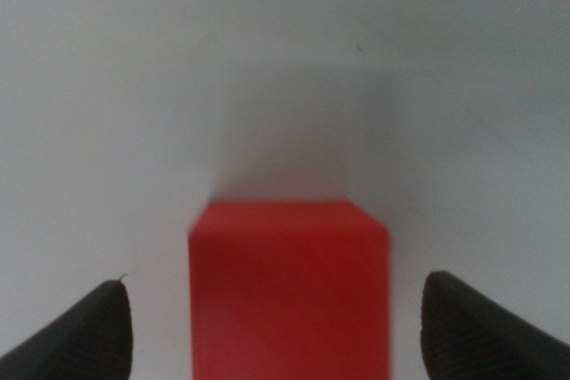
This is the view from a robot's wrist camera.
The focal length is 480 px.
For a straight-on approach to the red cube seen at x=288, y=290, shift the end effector 0.1 inches to the right and 0.2 inches up.
